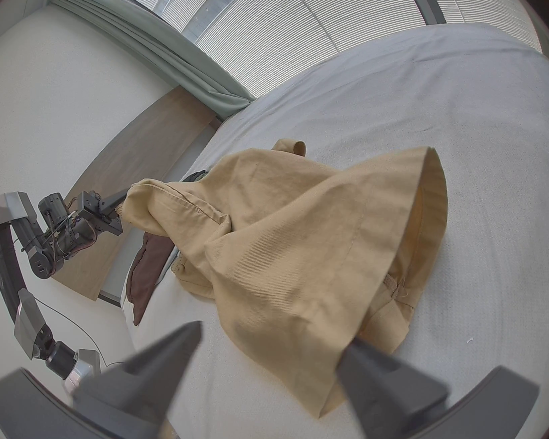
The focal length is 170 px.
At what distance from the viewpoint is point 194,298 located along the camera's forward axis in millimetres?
249

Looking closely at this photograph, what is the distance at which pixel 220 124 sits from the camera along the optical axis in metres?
1.29

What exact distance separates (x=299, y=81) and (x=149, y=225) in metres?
0.84

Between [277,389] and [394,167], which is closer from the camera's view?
[394,167]

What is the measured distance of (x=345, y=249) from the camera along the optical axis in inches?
3.05

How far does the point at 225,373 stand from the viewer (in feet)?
0.47

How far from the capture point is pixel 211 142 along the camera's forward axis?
3.286 ft

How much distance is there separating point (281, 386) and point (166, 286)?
1.138 ft

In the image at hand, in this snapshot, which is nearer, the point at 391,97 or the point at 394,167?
the point at 394,167

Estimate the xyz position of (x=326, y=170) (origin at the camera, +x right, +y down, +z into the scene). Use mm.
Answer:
(47, -45, 156)

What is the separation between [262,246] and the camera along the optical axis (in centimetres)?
10.0

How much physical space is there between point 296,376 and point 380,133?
27.8 cm

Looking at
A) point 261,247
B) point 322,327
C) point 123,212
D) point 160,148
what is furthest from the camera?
point 160,148

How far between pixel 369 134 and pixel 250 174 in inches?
6.92

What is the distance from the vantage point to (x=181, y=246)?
0.23 metres

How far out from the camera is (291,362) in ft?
0.28

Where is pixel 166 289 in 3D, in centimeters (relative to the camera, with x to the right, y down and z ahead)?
(-24.6, 15.7, 33.3)

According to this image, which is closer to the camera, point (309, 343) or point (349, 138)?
point (309, 343)

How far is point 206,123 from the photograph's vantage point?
1.18 m

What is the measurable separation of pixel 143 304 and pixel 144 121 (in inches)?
42.60

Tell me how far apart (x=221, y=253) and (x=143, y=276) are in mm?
453

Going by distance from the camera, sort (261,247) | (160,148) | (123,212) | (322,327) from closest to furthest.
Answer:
1. (322,327)
2. (261,247)
3. (123,212)
4. (160,148)

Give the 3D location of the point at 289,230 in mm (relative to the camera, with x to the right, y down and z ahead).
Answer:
(8, 6, 94)
